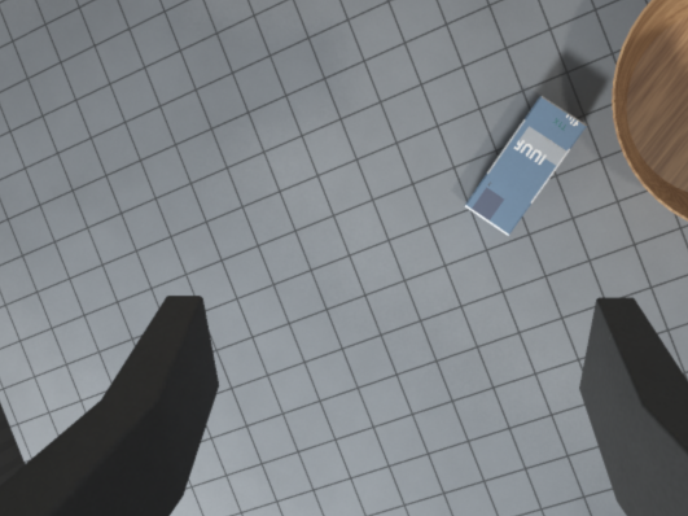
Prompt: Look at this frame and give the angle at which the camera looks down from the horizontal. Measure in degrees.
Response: 75

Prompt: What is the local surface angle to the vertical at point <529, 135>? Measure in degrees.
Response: 90

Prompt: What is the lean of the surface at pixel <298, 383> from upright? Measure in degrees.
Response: 90

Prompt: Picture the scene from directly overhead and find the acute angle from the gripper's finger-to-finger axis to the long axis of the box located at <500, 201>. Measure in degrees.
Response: 56

